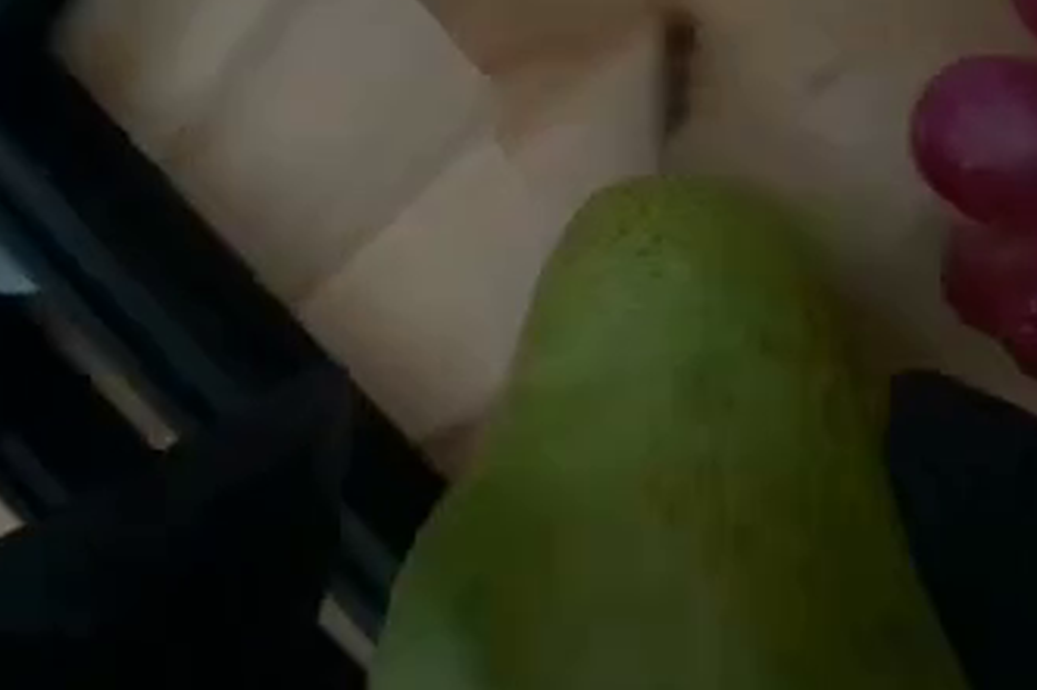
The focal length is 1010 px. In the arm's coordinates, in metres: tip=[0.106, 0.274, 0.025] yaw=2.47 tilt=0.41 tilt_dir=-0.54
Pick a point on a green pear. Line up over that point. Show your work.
Green pear: at (682, 519)
Going straight down, the gripper lands at: (640, 423)
Offset right in the picture ~ 0.009 m
Offset up in the picture ~ 0.002 m
Picture right, in the arm's axes = (cos(yaw), sin(yaw)) = (cos(2.47), sin(2.47)) = (-0.783, 0.622)
Picture up, in the arm's axes = (-sin(yaw), cos(yaw)) = (-0.622, -0.783)
Move = offset right * picture right + offset up * picture up = 0.009 * (-0.783, 0.622) + 0.002 * (-0.622, -0.783) = (-0.008, 0.004) m
New position = tip + move = (0.106, 0.274) + (-0.008, 0.004) = (0.098, 0.278) m
Distance to move = sqrt((-0.008)**2 + 0.004**2) = 0.009 m
Already lined up (within 0.02 m)? 0.009 < 0.02, so yes
